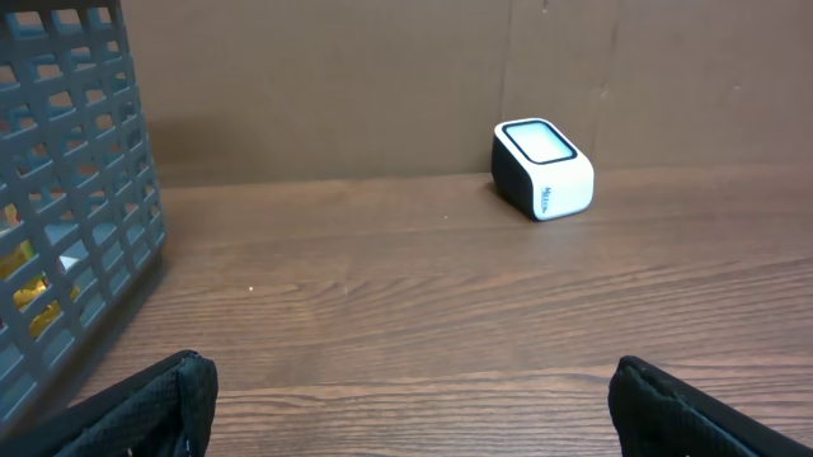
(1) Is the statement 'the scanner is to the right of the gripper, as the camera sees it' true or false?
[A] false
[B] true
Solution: B
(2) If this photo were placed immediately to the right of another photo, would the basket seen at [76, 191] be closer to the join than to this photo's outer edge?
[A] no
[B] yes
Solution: B
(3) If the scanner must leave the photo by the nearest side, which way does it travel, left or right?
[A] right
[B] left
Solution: A
